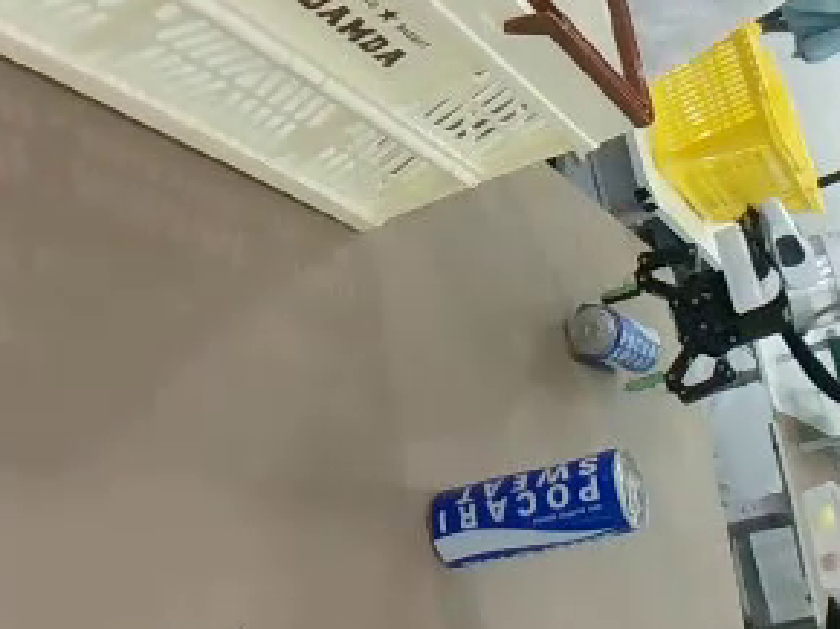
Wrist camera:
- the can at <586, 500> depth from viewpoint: 61 cm
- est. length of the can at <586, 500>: 14 cm
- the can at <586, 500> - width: 5 cm
